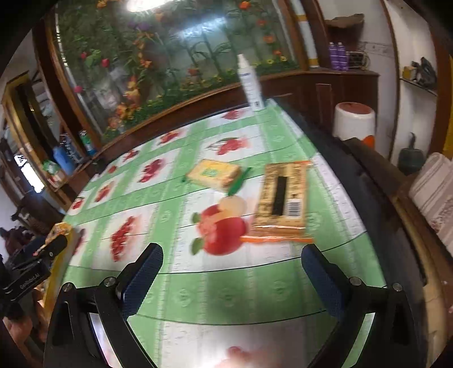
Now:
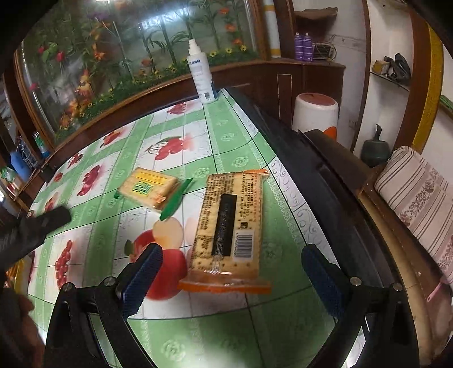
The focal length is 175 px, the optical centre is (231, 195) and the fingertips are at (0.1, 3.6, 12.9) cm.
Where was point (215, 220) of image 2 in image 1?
[272, 192]
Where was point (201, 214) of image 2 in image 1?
[262, 189]
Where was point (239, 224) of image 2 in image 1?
[290, 195]
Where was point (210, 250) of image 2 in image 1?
[270, 212]
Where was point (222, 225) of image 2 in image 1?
[278, 196]
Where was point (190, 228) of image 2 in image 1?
[250, 202]
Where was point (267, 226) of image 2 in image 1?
[310, 200]
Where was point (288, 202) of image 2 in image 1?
[327, 184]
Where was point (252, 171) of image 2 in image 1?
[300, 162]
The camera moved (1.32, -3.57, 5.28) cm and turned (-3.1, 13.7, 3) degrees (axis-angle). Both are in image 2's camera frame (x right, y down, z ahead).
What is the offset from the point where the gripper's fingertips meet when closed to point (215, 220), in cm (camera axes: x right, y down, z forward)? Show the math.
Same point in image 1: (272, 192)
Lens distortion: small
Without the rotation = (272, 192) rotated by (3.1, -13.7, -3) degrees = (229, 182)
Disparity in y = 182 - 220 = -38 px
Pixels from centre = 182 - 195 = -13 px
Depth = (focal length × move down - pixels from centre × move ahead) / disparity = (175 × (-3.57) - (-13) × 5.28) / (-38) = (-624.75 - (-68.64)) / (-38) = -556.11 / (-38) = 14.6 cm
Right of the camera = (x - centre x) × depth / focal length = (215 - 231) × 14.6 / 175 = -1.3 cm
Down from the camera = (y - centre y) × depth / focal length = (220 - 195) × 14.6 / 175 = 2.1 cm
Offset = (right, down, depth) - fingertips = (-1.3, 2.1, 14.6) - (0.1, 3.6, 12.9) = (-1.4, -1.5, 1.7) cm
Between the fingers? no
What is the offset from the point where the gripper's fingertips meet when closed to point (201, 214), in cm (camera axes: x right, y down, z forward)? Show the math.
Same point in image 1: (262, 189)
Lens distortion: small
Without the rotation = (262, 189) rotated by (3.1, -13.7, -3) degrees = (219, 179)
Disparity in y = 179 - 214 = -35 px
Pixels from centre = 179 - 195 = -16 px
Depth = (focal length × move down - pixels from centre × move ahead) / disparity = (175 × (-3.57) - (-16) × 5.28) / (-35) = (-624.75 - (-84.48)) / (-35) = -540.27 / (-35) = 15.4 cm
Right of the camera = (x - centre x) × depth / focal length = (201 - 231) × 15.4 / 175 = -2.6 cm
Down from the camera = (y - centre y) × depth / focal length = (214 - 195) × 15.4 / 175 = 1.7 cm
Offset = (right, down, depth) - fingertips = (-2.6, 1.7, 15.4) - (0.1, 3.6, 12.9) = (-2.7, -1.9, 2.5) cm
Between the fingers? no
